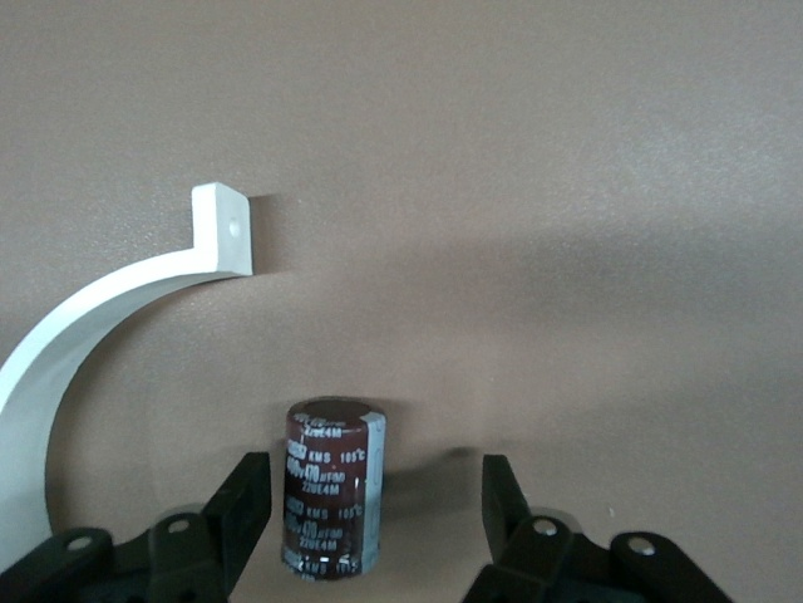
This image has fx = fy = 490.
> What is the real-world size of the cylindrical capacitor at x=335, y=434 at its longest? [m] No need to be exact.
About 0.05 m.
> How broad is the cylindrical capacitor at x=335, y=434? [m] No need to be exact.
The cylindrical capacitor at x=335, y=434: about 0.03 m.
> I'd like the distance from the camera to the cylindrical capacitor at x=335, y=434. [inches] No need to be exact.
Roughly 5 in from the viewpoint.
